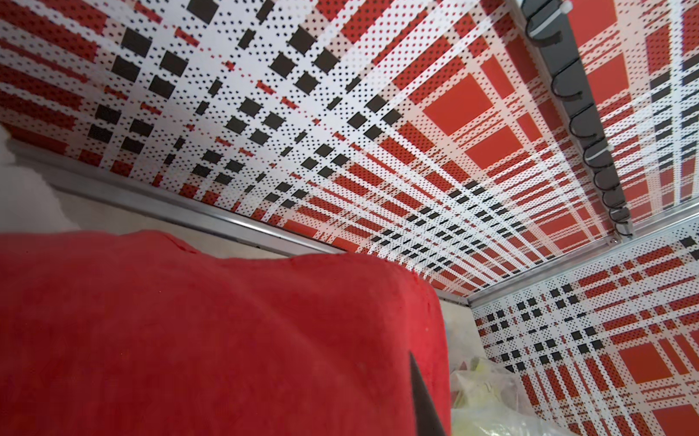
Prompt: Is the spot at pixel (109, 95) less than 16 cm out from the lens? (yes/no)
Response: No

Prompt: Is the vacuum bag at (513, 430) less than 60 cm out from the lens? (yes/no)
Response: Yes

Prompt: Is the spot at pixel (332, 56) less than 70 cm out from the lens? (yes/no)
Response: Yes

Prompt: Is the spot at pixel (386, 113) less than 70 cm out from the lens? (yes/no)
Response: Yes

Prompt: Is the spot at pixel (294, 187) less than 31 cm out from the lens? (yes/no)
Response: No

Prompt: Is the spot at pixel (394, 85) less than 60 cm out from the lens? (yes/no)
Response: Yes

